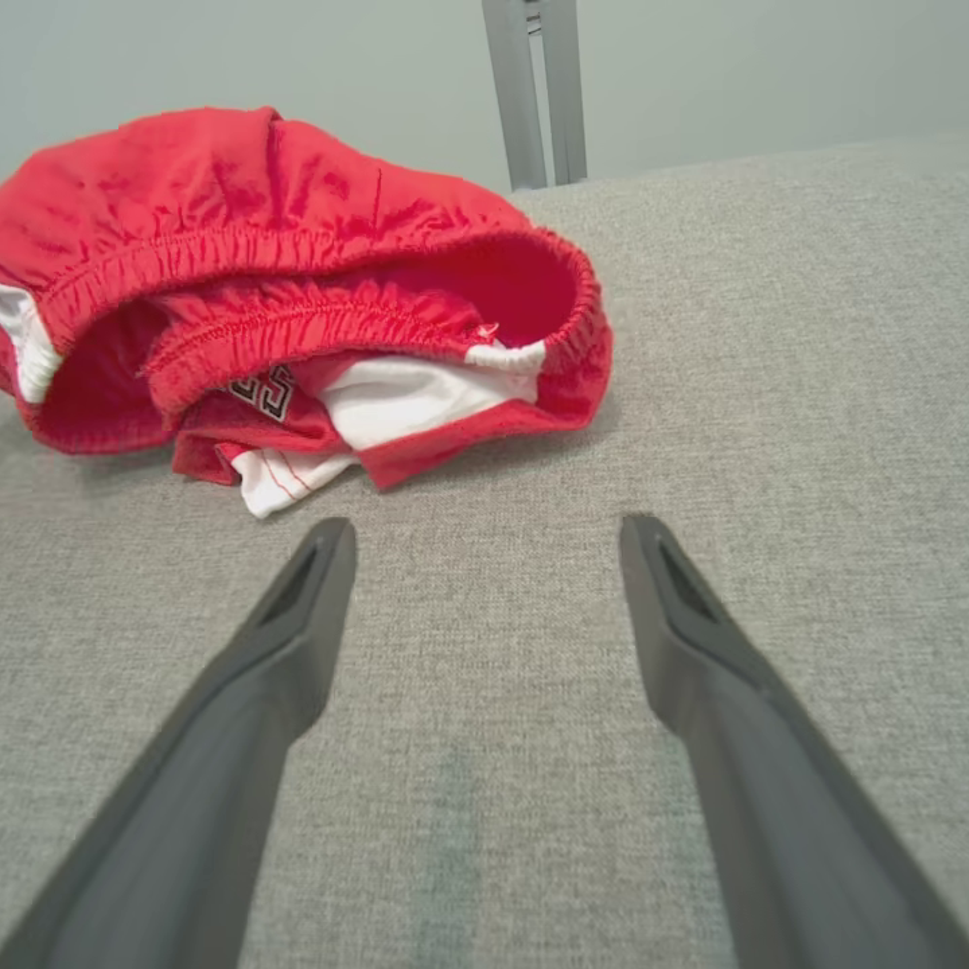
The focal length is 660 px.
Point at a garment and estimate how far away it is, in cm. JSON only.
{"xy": [256, 298], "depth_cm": 19.3}
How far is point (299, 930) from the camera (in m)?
0.135
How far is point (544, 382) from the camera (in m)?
0.193
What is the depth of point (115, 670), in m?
0.182
